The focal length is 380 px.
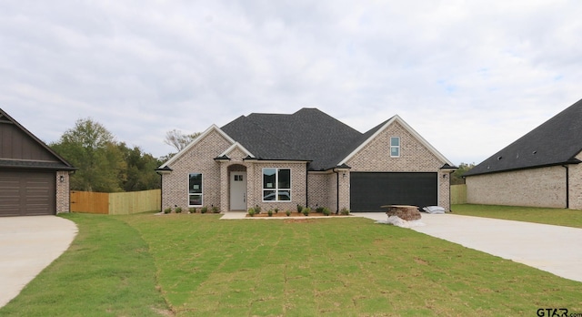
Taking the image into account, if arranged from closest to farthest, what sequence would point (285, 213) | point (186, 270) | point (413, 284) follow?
point (413, 284) < point (186, 270) < point (285, 213)

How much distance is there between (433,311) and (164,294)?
3.88 m

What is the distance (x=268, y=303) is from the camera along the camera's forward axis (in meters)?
5.27

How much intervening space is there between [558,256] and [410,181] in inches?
541

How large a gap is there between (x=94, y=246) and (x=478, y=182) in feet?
102

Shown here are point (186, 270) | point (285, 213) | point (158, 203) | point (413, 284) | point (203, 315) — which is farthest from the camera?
point (158, 203)

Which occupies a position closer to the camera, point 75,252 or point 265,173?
point 75,252

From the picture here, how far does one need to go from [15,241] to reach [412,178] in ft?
62.7

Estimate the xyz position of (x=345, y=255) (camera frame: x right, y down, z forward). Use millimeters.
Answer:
(1265, 2264, 8781)

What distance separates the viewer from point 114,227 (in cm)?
1452

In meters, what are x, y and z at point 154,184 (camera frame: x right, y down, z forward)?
(-17.37, 3.29, 47.69)

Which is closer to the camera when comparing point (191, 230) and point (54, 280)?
point (54, 280)

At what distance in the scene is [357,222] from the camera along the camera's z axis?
643 inches

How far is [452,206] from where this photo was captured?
99.1ft

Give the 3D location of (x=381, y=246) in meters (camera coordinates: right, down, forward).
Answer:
(2.42, 2.35, 10.05)

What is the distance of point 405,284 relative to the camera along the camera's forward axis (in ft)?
20.4

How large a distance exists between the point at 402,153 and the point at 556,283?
53.5 ft

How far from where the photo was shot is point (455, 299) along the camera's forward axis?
17.9 feet

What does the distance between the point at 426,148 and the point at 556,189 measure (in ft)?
27.1

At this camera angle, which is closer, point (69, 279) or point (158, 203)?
point (69, 279)

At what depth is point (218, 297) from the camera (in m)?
5.57

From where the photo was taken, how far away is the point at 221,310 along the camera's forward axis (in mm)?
5012

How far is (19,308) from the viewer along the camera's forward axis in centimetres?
506
